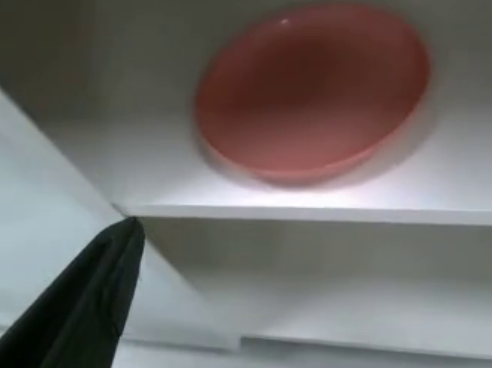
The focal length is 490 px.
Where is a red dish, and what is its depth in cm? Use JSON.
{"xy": [311, 87], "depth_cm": 32.8}
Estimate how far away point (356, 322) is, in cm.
54.1
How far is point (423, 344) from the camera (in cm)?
51.6
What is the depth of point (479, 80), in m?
0.31
